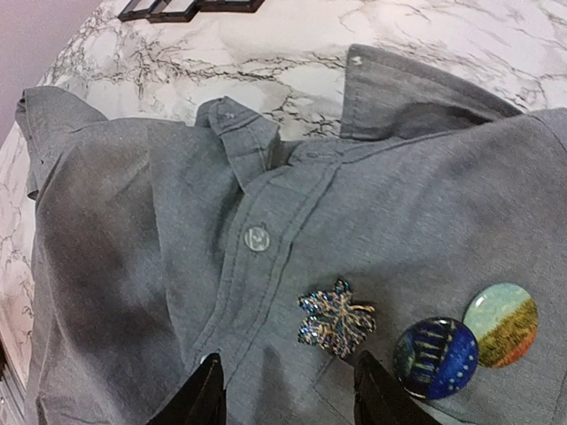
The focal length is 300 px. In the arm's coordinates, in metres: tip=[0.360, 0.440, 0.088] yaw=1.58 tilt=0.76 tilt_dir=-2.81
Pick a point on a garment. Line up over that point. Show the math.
Garment: pixel (434, 203)
Spot straight below the gripper: (318, 343)
Offset right in the picture ≈ 0.059 m
Offset up in the picture ≈ 0.060 m
Picture right, in the arm's axes = (cos(yaw), sin(yaw)) = (cos(1.58), sin(1.58)) = (-0.009, 1.000)
Picture up, in the arm's axes = (-sin(yaw), cos(yaw)) = (-1.000, -0.009)
Move = offset right · picture right + offset up · picture up = 0.059 · (-0.009, 1.000) + 0.060 · (-1.000, -0.009) = (-0.061, 0.058) m
Target = tip + move = (0.360, 0.440) + (-0.061, 0.058) = (0.299, 0.498) m
Distance to move = √((-0.061)² + 0.058²) = 0.084 m
Lined up to begin with (within 0.02 m)? 0.084 ≥ 0.02, so no
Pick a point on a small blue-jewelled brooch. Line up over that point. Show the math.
Small blue-jewelled brooch: pixel (337, 325)
Spot straight below the gripper: (318, 343)
Offset right in the picture ≈ 0.010 m
Offset up in the picture ≈ 0.010 m
Picture right, in the arm's axes = (cos(yaw), sin(yaw)) = (cos(1.58), sin(1.58)) = (-0.009, 1.000)
Picture up, in the arm's axes = (-sin(yaw), cos(yaw)) = (-1.000, -0.009)
Move = offset right · picture right + offset up · picture up = 0.010 · (-0.009, 1.000) + 0.010 · (-1.000, -0.009) = (-0.010, 0.010) m
Target = tip + move = (0.360, 0.440) + (-0.010, 0.010) = (0.350, 0.450) m
Distance to move = √((-0.010)² + 0.010²) = 0.014 m
Lined up to begin with (within 0.02 m)? 0.014 < 0.02, so yes
